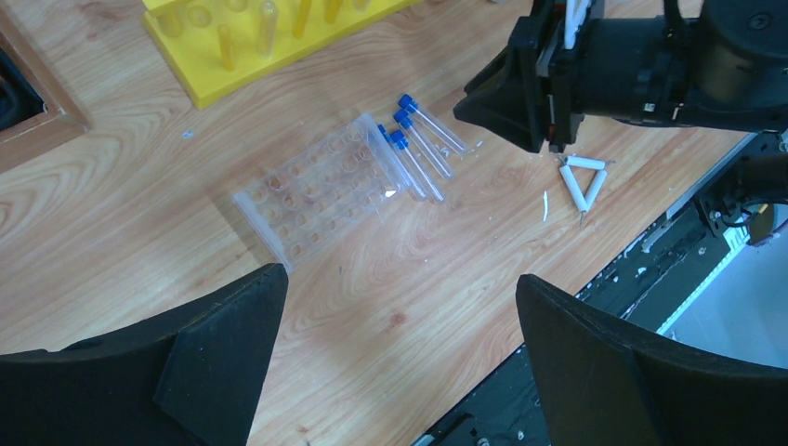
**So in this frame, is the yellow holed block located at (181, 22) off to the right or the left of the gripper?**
left

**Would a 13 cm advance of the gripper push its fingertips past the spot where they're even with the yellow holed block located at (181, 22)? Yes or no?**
no

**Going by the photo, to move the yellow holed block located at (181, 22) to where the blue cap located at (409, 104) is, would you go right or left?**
right

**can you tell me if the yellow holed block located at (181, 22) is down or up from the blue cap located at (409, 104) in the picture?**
up

